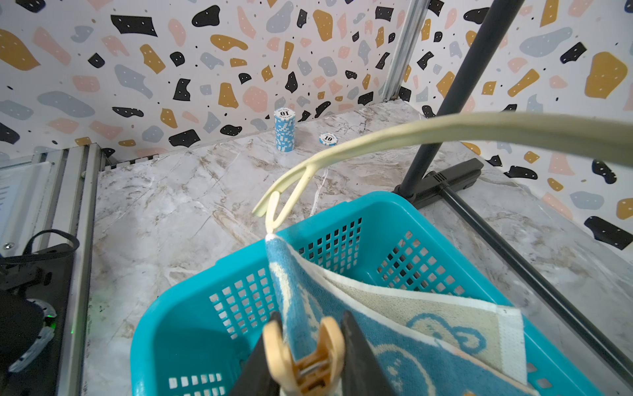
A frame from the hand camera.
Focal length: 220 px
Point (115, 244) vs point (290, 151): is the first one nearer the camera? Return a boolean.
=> true
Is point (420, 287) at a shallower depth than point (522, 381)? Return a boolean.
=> false
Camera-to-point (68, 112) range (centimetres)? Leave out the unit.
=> 37.0
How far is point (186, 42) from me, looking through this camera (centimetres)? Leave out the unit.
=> 38.7
